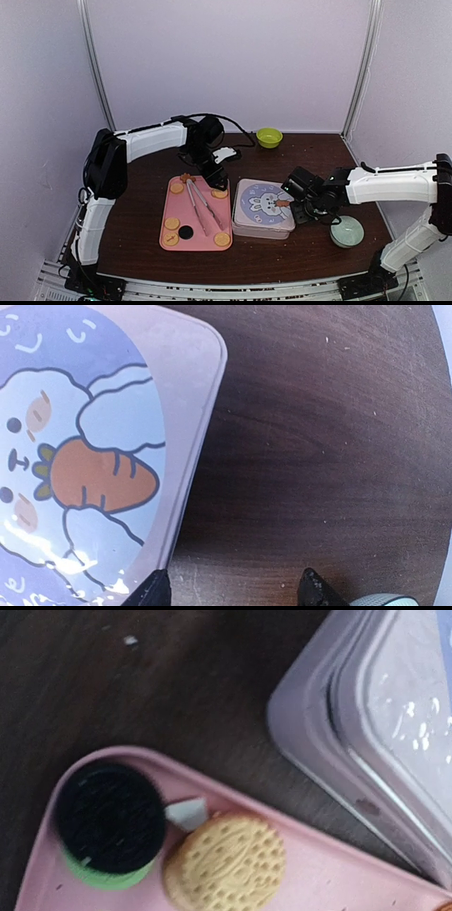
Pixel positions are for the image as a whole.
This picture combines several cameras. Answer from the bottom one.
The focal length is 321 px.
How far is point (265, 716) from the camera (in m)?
0.14
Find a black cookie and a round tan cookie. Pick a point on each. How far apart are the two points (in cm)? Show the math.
Black cookie: pixel (109, 818), depth ≈ 11.7 cm
Round tan cookie: pixel (224, 865), depth ≈ 12.7 cm
Difference across the image ≈ 4.9 cm
Depth difference = 12.7 - 11.7 = 1.0 cm
Total distance = √(difference across the image² + depth difference²) = √(4.9² + 1.0²) = 5.0 cm
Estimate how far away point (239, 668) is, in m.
0.14
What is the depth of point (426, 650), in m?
0.08
